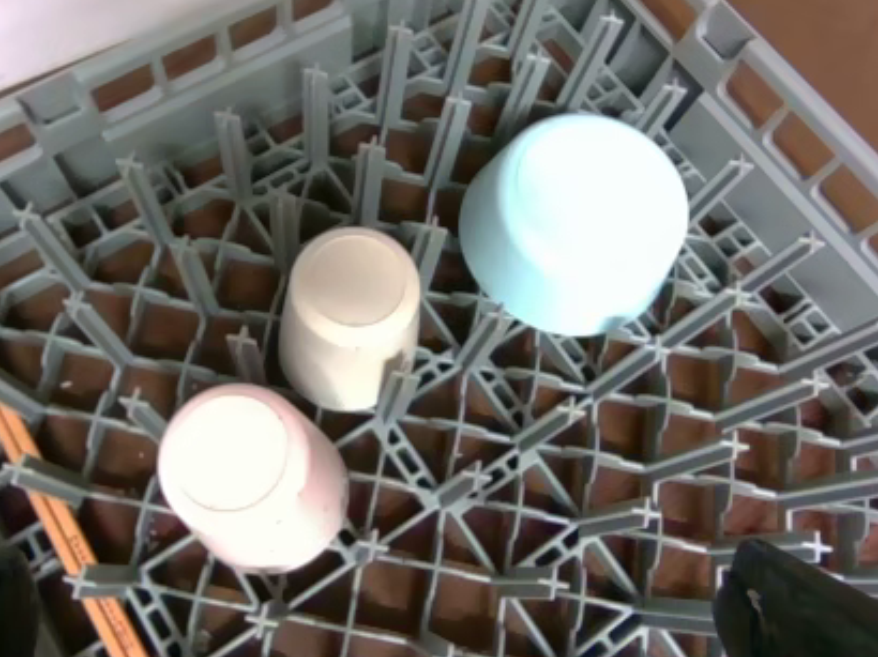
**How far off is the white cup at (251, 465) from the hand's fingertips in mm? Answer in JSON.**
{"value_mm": 163}

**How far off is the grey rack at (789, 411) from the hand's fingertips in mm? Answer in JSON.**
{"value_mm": 381}

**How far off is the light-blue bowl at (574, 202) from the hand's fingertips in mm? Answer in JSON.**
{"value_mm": 283}

